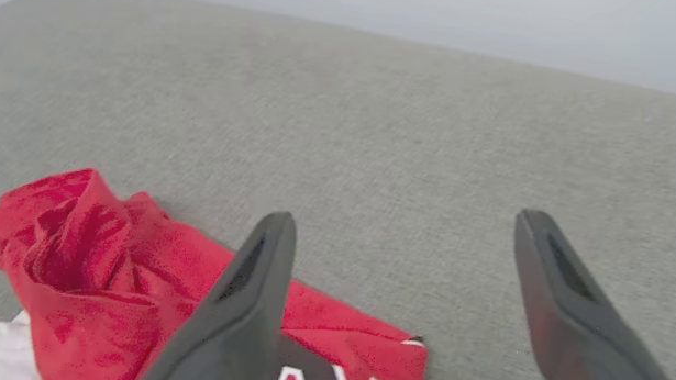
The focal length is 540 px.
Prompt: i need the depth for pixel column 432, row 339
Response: About 9.4 inches from the camera.

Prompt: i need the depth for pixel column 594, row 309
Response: About 3.1 inches from the camera.

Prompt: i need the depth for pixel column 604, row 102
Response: About 12.2 inches from the camera.

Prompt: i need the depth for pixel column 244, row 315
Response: About 3.3 inches from the camera.

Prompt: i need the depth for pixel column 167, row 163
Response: About 13.5 inches from the camera.

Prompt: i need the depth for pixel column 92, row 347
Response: About 8.1 inches from the camera.

